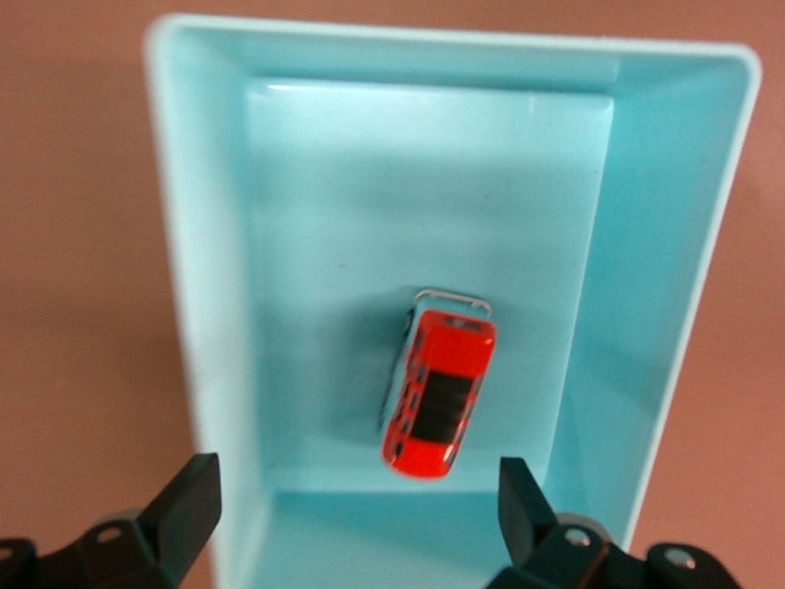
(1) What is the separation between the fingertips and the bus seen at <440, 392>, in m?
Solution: Straight-line range from the fingertips to the bus seen at <440, 392>: 0.129 m.
